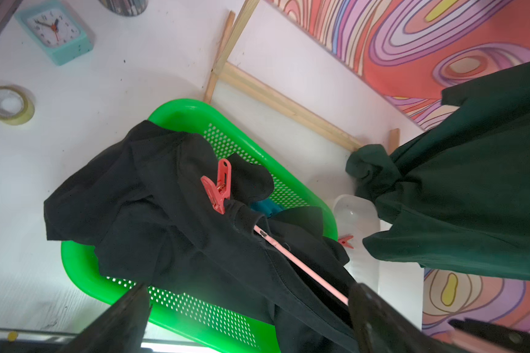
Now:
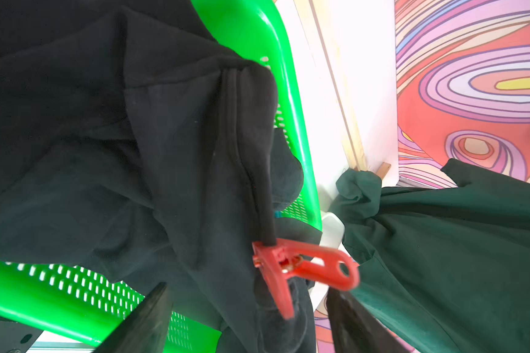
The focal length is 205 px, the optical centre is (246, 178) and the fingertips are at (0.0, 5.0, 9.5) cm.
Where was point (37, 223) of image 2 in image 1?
[124, 251]
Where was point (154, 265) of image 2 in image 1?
[195, 270]
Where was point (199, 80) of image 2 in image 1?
[166, 155]
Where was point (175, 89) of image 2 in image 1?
[156, 162]
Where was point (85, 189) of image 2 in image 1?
[140, 229]
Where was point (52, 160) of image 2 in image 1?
[121, 215]
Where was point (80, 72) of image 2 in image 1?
[120, 175]
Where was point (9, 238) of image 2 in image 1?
[115, 261]
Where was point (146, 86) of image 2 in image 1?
[145, 166]
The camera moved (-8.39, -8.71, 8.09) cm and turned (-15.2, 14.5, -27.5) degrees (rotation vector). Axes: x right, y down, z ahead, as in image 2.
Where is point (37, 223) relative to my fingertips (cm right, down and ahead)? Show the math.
Same point in image 1: (124, 251)
Lens distortion: small
With the camera's turn undone = (124, 251) rotated by (15.2, -14.5, 27.5) degrees = (32, 115)
Shift in y = 115 - 223 = -108 px
Pixels from centre = 115 - 178 = -63 px
Depth = (focal length * move down - pixels from centre * move ahead) / shift = (205 * (-8.71) - (-63) * 8.09) / (-108) = (-1785.55 - (-509.67)) / (-108) = -1275.88 / (-108) = 11.8 cm
Right of the camera = (x - centre x) * depth / focal length = (37 - 246) * 11.8 / 205 = -12.0 cm
Down from the camera = (y - centre y) * depth / focal length = (223 - 178) * 11.8 / 205 = 2.6 cm
Offset = (right, down, depth) - fingertips = (-12.0, 2.6, 11.8) - (0.0, 5.0, 9.5) = (-12.0, -2.4, 2.3) cm
Between the fingers? no
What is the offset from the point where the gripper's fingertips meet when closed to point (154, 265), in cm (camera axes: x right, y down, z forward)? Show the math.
Same point in image 1: (195, 270)
Lens distortion: small
With the camera's turn undone = (195, 270) rotated by (15.2, -14.5, 27.5) degrees = (115, 172)
Shift in y = 172 - 265 = -93 px
Pixels from centre = 172 - 178 = -6 px
Depth = (focal length * move down - pixels from centre * move ahead) / shift = (205 * (-8.71) - (-6) * 8.09) / (-93) = (-1785.55 - (-48.54)) / (-93) = -1737.01 / (-93) = 18.7 cm
Right of the camera: about -8.5 cm
Down from the camera: about 7.5 cm
Offset = (right, down, depth) - fingertips = (-8.5, 7.5, 18.7) - (0.0, 5.0, 9.5) = (-8.5, 2.5, 9.2) cm
Between the fingers? no
